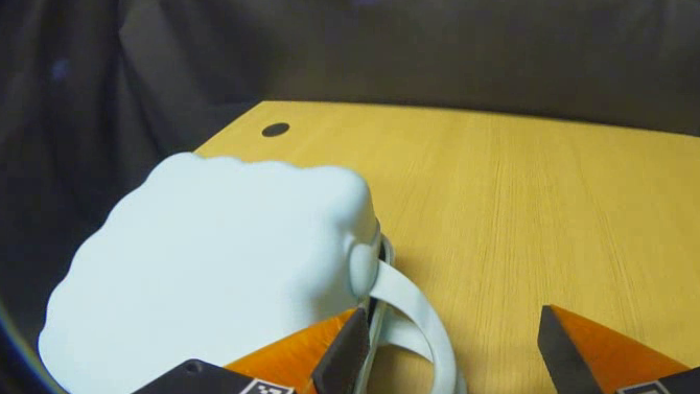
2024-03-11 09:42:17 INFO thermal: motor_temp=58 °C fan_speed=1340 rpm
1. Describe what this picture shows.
A pale, scalloped-edged case with a strap-like handle sits on a wood-grain table, with dark fabric behind it and the gripper's orange and black fingers in front.
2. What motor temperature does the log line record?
The log line records a motor temperature of 58 °C.
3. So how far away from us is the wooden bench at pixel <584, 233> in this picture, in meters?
It's roughly 0.304 metres from the lens.
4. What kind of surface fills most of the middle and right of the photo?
It is a light yellowish-brown tabletop with a wood grain.
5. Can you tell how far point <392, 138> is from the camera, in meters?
0.542 metres or so.
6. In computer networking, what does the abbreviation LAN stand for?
Local area network
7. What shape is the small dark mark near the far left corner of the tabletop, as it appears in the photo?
Oval
